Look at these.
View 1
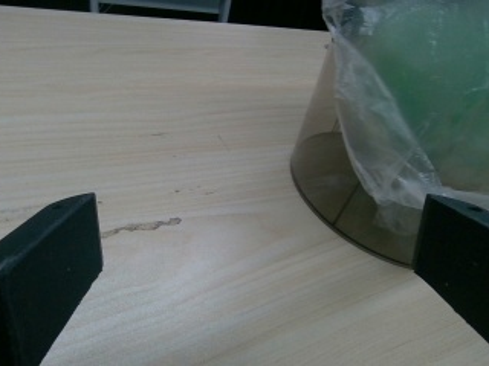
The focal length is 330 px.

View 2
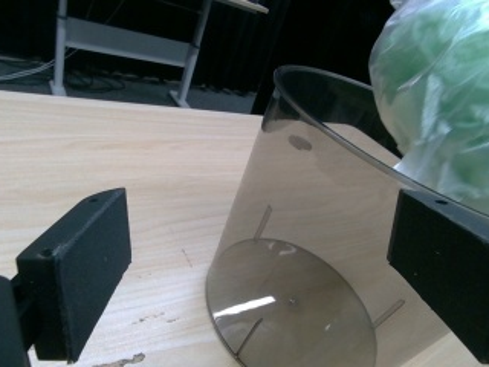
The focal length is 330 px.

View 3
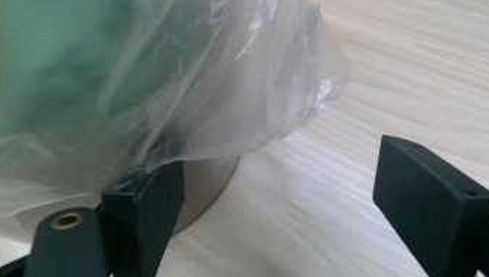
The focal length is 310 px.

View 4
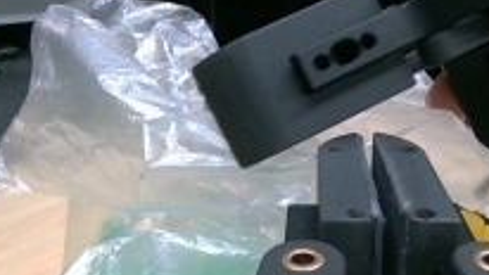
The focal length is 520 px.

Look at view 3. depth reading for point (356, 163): 17.3 centimeters
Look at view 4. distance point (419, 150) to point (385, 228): 2.6 centimeters
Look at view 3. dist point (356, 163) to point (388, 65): 8.3 centimeters
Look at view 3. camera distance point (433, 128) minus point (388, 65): -3.0 centimeters
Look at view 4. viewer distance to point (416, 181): 8.5 centimeters
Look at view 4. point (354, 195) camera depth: 8.4 centimeters
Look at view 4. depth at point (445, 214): 7.5 centimeters
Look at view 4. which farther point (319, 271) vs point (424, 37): point (424, 37)
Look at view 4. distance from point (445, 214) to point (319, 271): 2.2 centimeters
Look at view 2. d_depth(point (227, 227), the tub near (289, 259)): 5.0 centimeters
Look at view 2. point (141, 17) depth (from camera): 196.1 centimeters
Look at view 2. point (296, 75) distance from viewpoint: 21.1 centimeters
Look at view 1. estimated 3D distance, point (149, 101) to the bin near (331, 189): 16.3 centimeters
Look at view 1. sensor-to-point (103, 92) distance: 26.2 centimeters
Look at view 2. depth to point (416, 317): 14.5 centimeters
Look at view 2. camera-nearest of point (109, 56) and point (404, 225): point (404, 225)
